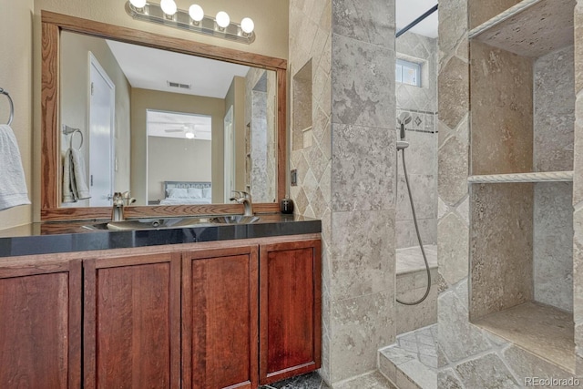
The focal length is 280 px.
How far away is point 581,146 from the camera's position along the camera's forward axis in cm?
62

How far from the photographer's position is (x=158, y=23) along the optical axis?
1768 mm

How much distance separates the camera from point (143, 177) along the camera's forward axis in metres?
1.80

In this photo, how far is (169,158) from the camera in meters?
1.88

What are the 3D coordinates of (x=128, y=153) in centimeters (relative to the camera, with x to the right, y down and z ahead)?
(-104, -26, 179)

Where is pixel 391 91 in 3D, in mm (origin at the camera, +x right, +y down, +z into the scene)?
(602, -621, 1680)

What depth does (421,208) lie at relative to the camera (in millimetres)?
2889

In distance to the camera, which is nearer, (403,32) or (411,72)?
(403,32)

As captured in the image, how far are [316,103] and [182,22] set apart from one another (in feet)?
3.42

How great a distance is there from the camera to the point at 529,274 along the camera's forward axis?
3.18 ft

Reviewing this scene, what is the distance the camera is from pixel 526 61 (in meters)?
0.96

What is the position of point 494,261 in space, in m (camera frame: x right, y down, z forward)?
(0.67, 0.22, 0.92)

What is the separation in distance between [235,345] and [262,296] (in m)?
0.27

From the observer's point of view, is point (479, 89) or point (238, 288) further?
point (238, 288)

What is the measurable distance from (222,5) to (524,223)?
84.7 inches

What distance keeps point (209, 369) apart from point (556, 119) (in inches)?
67.7

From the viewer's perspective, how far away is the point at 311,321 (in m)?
1.60

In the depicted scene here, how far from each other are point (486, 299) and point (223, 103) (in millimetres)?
1877

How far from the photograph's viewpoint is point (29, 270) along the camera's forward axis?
3.40 ft

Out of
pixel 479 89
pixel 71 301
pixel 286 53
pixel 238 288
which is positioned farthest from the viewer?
pixel 286 53

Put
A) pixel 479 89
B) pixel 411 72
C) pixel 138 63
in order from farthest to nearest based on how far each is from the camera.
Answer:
1. pixel 411 72
2. pixel 138 63
3. pixel 479 89

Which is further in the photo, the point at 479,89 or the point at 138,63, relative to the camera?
the point at 138,63

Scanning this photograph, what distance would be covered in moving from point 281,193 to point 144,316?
1.21m
